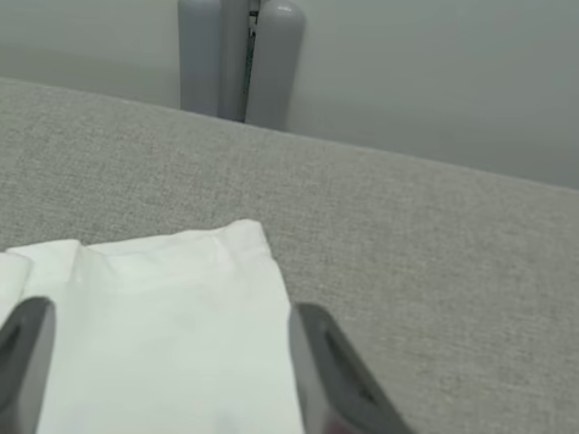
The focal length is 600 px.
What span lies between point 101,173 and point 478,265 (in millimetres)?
154

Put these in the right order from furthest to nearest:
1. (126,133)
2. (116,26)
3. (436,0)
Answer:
1. (116,26)
2. (436,0)
3. (126,133)

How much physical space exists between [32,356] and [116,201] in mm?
156

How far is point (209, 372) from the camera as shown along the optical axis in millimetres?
191

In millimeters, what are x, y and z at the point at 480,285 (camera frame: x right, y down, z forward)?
(69, 26, 234)

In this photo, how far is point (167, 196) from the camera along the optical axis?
24.2 centimetres

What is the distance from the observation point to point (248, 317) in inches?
8.13

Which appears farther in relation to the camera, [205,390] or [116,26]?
[116,26]

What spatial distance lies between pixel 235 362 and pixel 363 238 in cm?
7.7

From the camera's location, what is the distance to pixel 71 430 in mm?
172

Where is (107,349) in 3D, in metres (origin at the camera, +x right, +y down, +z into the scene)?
(-0.060, 0.044, 0.191)

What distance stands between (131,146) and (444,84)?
0.353m

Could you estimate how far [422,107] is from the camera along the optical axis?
1.861ft

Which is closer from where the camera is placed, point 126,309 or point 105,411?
point 105,411

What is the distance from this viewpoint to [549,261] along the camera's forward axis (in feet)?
0.817

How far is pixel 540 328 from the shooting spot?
0.226m

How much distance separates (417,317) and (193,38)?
1.251 ft

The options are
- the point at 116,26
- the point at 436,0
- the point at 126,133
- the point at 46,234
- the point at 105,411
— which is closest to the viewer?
the point at 105,411

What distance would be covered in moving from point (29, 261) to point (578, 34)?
1.441 ft

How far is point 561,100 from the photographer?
1.757ft

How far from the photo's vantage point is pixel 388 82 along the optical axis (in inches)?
21.77

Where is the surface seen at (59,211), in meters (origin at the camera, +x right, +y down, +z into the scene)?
(-0.091, -0.003, 0.229)

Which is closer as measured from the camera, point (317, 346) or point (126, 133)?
point (317, 346)
